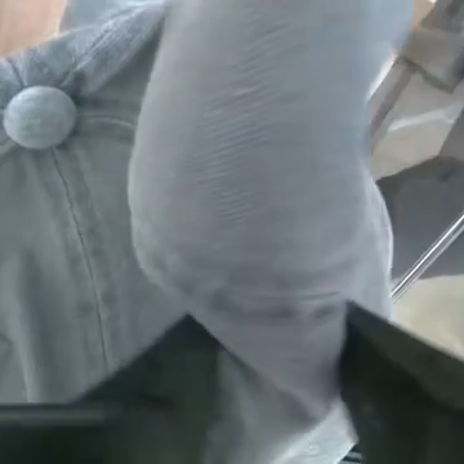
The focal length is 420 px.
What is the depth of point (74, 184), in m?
0.12
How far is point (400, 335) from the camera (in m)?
0.08
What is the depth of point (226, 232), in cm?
8.2
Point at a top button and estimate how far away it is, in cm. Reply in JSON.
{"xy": [41, 114], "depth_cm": 11.2}
